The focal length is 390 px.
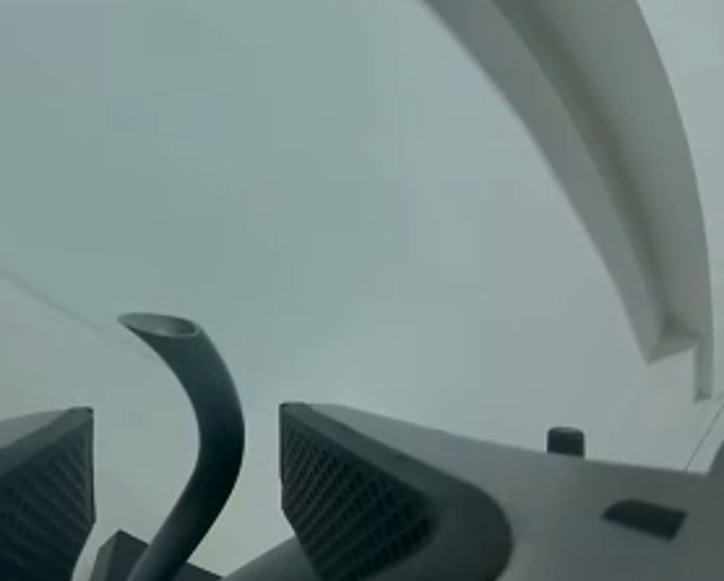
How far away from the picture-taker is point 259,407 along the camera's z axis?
0.528 metres

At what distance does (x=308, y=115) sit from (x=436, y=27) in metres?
0.217

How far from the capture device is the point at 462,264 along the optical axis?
24.47 inches

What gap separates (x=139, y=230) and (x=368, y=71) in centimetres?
32.1

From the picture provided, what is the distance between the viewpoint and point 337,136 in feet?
1.440

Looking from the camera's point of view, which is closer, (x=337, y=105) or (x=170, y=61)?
(x=170, y=61)

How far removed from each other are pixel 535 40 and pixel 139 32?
57.3 cm

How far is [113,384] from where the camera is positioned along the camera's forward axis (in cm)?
33.0

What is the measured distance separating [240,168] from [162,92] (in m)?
0.116

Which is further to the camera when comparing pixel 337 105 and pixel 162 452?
pixel 337 105

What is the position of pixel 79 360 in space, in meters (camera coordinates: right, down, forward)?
(-0.258, 0.079, 0.310)

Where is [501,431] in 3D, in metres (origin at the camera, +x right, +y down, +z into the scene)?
(0.306, 0.297, 0.894)

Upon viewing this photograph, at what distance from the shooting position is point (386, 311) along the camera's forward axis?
0.576 m

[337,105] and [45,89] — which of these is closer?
[45,89]

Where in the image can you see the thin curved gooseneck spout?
[222, 457]

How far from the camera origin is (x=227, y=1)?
12.53 inches

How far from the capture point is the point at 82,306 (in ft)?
1.153

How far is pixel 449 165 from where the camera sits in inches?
21.34
